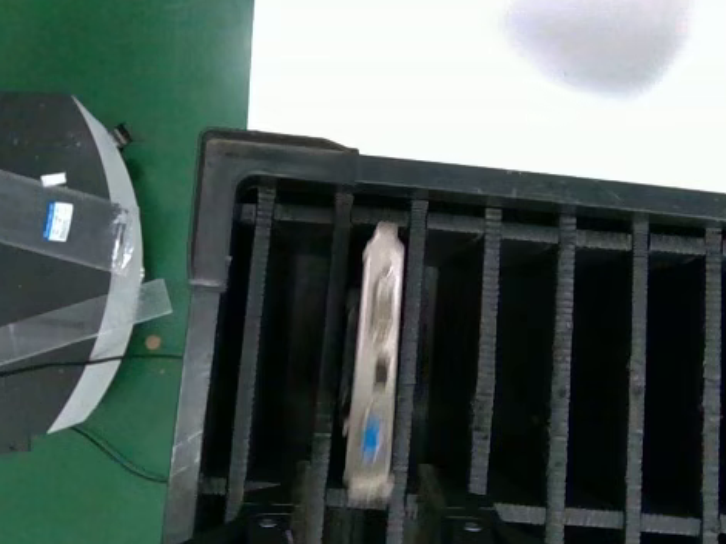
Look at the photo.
Question: Depth reading at point (199, 435) in centimetres? Roughly is fine. Don't use digits.
Answer: twenty-seven centimetres

Question: Estimate how far from the lens point (560, 26) is. Give it in centimetres. Roughly is fine. Don't use digits.
Answer: forty-six centimetres

Question: depth of point (241, 70)
Give it in centimetres. Roughly is fine. Don't use digits.
Answer: one hundred fourteen centimetres

Question: I need to know which of point (10, 478) and point (597, 204) is farther from the camera.
Answer: point (10, 478)

Question: Give the depth of point (517, 236) relative to the camera. Give it in centimetres. Roughly is fine. Don't use digits.
Answer: thirty-two centimetres

Question: Judging from the image, how far is point (241, 70) from point (517, 236) in centimetres? Roughly is fine. Don't use digits.
Answer: ninety-six centimetres

Question: how far away is point (136, 11) from the camera in this shot
Give it in centimetres. Roughly is fine. Don't use digits.
Answer: one hundred fourteen centimetres

